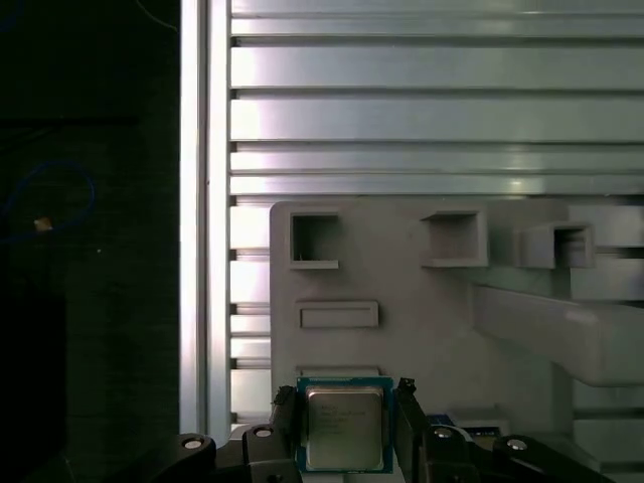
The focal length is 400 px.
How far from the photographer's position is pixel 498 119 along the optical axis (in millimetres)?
298

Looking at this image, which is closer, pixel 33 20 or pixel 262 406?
pixel 262 406

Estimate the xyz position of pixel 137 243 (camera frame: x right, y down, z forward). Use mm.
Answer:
(-531, -12, 1152)

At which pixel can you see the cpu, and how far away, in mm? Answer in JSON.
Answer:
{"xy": [345, 429], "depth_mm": 150}

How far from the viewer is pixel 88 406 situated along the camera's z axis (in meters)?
1.136

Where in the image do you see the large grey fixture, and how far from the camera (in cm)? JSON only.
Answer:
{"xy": [401, 291], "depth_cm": 28.7}

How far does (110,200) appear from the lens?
115.5 centimetres

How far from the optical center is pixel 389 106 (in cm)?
29.9

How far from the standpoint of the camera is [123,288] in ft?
3.765

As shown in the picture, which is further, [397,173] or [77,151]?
[77,151]

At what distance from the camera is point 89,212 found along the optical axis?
45.48 inches

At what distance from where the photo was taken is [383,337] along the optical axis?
0.939 ft

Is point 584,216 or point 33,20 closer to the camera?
point 584,216

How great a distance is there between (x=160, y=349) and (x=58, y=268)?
381 mm

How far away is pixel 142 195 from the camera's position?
3.787ft

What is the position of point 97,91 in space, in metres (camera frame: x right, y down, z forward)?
(-0.656, -0.459, 1.160)

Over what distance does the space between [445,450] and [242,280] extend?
0.711 feet

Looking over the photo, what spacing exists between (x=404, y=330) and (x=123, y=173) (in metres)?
1.111

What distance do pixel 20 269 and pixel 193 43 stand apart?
3.847ft
